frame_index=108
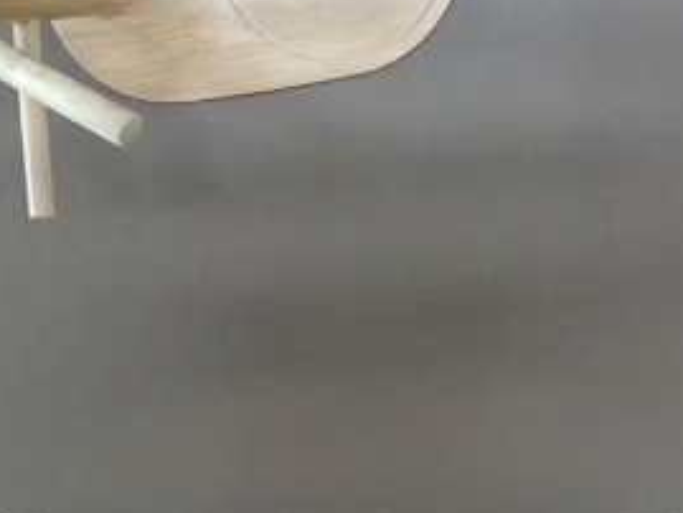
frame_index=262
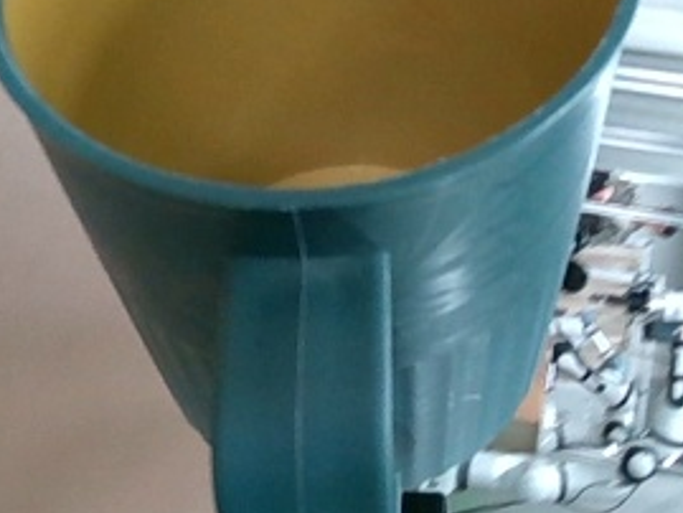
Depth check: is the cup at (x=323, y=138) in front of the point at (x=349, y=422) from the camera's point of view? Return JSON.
{"answer": false}
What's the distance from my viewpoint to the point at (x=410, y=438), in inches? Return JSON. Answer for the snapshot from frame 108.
{"answer_in": 22.5}
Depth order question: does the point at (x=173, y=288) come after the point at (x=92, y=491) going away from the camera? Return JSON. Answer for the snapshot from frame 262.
{"answer": false}
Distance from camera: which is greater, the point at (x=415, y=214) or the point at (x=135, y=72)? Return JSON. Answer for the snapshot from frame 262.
{"answer": "point at (x=135, y=72)"}
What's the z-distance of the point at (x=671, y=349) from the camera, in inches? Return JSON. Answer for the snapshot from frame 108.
{"answer_in": 21.7}
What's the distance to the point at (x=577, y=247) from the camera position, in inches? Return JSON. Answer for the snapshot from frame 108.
{"answer_in": 21.2}
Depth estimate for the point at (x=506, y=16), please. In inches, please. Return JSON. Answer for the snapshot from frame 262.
{"answer_in": 6.4}
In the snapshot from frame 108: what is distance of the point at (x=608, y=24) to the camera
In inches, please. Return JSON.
{"answer_in": 19.9}
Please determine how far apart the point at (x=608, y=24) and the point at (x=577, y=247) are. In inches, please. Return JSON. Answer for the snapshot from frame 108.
{"answer_in": 4.8}
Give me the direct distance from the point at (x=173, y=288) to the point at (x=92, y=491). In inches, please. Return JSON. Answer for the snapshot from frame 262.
{"answer_in": 27.8}
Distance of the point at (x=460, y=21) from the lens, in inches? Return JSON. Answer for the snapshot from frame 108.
{"answer_in": 20.0}
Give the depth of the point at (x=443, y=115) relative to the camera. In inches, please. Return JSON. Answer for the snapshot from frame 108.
{"answer_in": 20.6}
